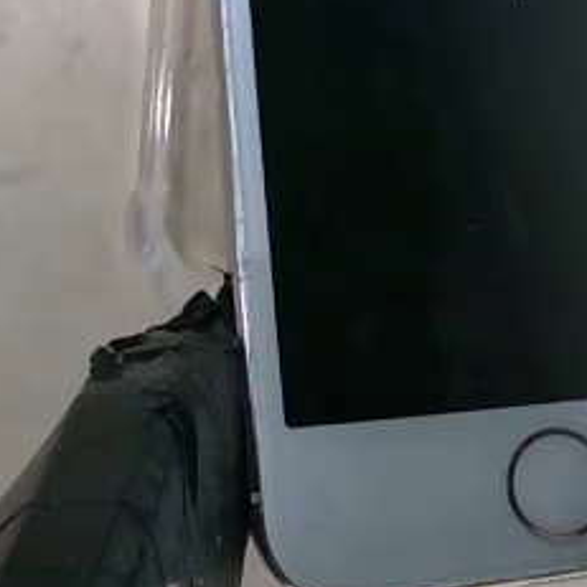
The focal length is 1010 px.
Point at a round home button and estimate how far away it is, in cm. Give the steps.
Location: (560, 486)
Edges: (560, 430), (560, 539)
Apparent span = 539 - 430 = 109 px
Real span: about 1.0 cm
Depth = focal length * real span / apparent span = 1010 * 1.0 / 109 = 9.3 cm
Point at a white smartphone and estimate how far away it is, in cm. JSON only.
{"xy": [440, 384], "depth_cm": 9.4}
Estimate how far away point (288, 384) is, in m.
0.091
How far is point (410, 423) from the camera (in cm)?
9.3
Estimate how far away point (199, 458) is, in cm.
7.8
